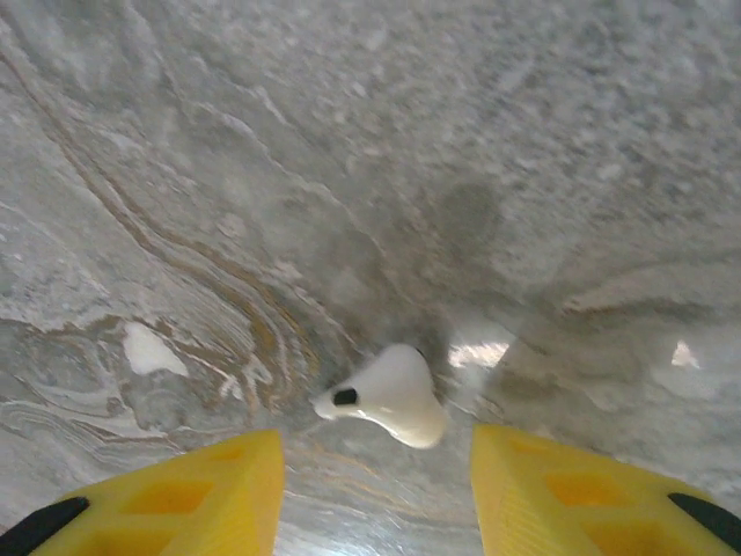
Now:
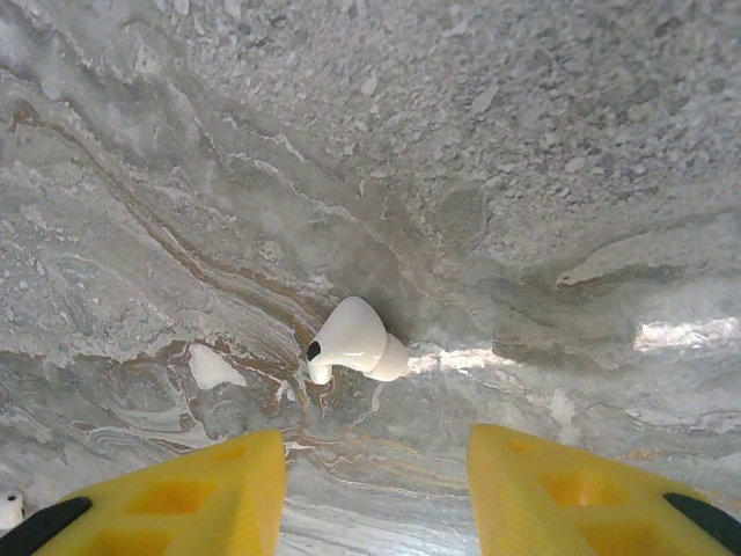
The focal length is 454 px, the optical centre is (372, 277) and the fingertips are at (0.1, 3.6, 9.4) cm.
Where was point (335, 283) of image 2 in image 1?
[303, 273]
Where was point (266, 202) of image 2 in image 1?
[233, 167]
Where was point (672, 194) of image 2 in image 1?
[717, 221]
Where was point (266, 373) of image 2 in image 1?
[212, 365]
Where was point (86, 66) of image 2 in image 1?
out of view
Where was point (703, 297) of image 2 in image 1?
[729, 344]
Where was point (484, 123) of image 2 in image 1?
[509, 105]
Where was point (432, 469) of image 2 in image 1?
[387, 492]
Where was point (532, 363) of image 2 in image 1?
[518, 392]
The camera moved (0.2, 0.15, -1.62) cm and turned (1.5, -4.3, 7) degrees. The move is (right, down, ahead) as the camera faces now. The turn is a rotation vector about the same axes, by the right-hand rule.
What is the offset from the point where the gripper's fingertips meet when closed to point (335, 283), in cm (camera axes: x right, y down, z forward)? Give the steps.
Same point in image 1: (303, 273)
Lens distortion: small
Without the rotation = (303, 273) rotated by (-1.5, 4.3, -7) degrees = (338, 291)
Disparity in y = 291 - 283 = 8 px, too small to triangulate
Depth by eye ≈ 11.4 cm
Right of the camera = (x - centre x) * depth / focal length = (335 - 372) * 11.4 / 454 = -0.9 cm
Down from the camera = (y - centre y) * depth / focal length = (283 - 277) * 11.4 / 454 = 0.2 cm
Offset = (right, down, depth) - fingertips = (-0.9, 0.2, 11.4) - (0.1, 3.6, 9.4) = (-1.0, -3.4, 2.0) cm
Between the fingers? no
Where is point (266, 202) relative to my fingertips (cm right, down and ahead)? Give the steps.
Same point in image 1: (233, 167)
Lens distortion: small
Without the rotation = (233, 167) rotated by (-1.5, 4.3, -7) degrees = (259, 197)
Disparity in x = 259 - 266 = -7 px, too small to triangulate
Depth by eye ≈ 11.0 cm
Right of the camera = (x - centre x) * depth / focal length = (266 - 372) * 11.0 / 454 = -2.6 cm
Down from the camera = (y - centre y) * depth / focal length = (202 - 277) * 11.0 / 454 = -1.8 cm
Offset = (right, down, depth) - fingertips = (-2.6, -1.8, 11.0) - (0.1, 3.6, 9.4) = (-2.7, -5.4, 1.6) cm
Between the fingers? no
